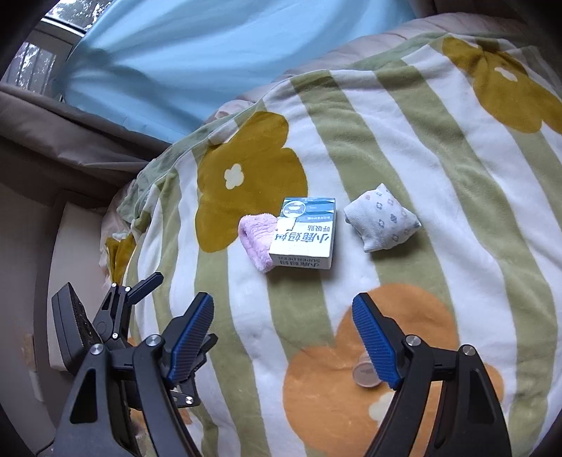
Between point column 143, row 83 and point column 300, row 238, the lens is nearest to point column 300, row 238.
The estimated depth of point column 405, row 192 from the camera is 217 mm.
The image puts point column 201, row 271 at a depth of 347 mm.
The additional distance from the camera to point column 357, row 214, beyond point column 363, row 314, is 117 mm.
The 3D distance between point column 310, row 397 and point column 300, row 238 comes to 203 mm.
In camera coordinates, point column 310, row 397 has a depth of 221 mm.
